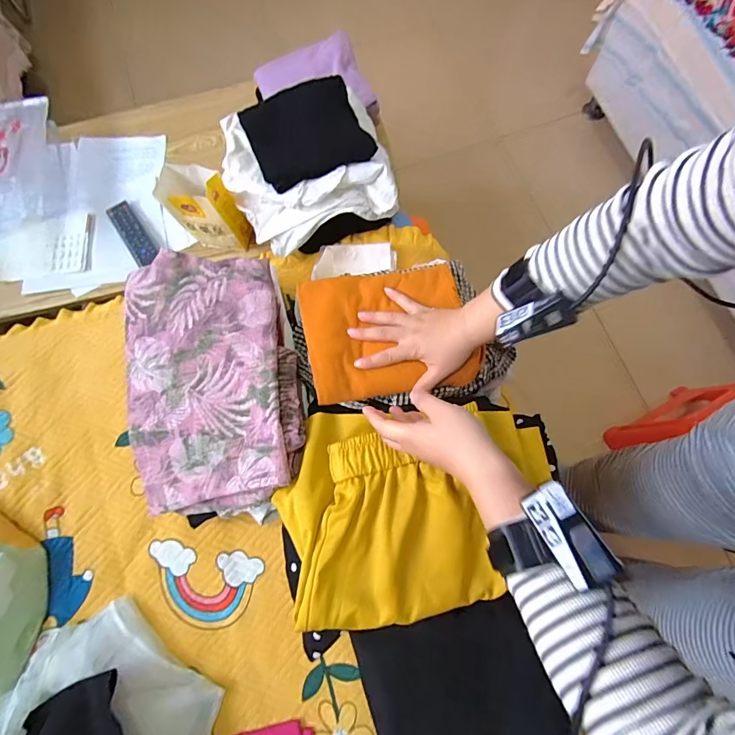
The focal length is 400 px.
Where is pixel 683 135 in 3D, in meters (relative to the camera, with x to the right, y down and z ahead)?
(0.827, -0.607, 1.052)

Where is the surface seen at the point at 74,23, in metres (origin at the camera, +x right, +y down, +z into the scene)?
(-1.383, -1.622, 1.894)

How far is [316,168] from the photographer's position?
0.67 meters

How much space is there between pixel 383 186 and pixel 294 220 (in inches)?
6.45

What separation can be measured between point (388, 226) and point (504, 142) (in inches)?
37.19

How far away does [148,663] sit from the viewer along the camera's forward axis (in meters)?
0.60

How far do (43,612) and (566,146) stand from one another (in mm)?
1906

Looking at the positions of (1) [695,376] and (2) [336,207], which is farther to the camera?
(1) [695,376]

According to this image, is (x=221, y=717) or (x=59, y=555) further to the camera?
(x=59, y=555)

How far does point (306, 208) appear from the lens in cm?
68.4

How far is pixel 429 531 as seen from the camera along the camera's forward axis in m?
0.46

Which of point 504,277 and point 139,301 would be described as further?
point 139,301

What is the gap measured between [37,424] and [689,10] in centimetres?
176.8

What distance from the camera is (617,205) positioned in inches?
13.02

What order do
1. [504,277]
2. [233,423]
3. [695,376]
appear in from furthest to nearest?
[695,376], [233,423], [504,277]

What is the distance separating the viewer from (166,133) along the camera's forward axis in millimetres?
908

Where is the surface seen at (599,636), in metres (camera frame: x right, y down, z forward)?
(0.149, 0.173, 0.259)

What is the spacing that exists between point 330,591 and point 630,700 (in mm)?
282

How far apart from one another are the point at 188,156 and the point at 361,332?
700 mm

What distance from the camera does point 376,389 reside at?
509mm

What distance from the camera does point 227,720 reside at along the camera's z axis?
594 millimetres

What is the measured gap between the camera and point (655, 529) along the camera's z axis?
0.68 m

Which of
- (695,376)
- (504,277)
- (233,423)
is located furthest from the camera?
(695,376)
